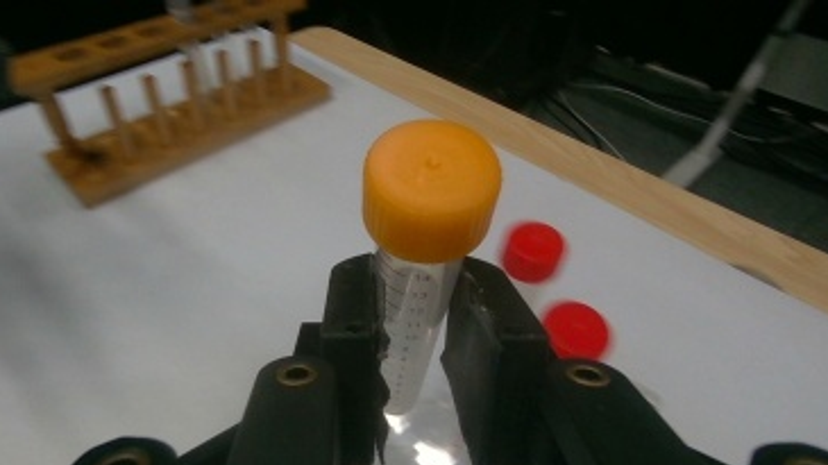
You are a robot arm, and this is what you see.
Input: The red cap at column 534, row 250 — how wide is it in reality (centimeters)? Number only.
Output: 1.7
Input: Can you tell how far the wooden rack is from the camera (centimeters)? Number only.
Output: 37.0
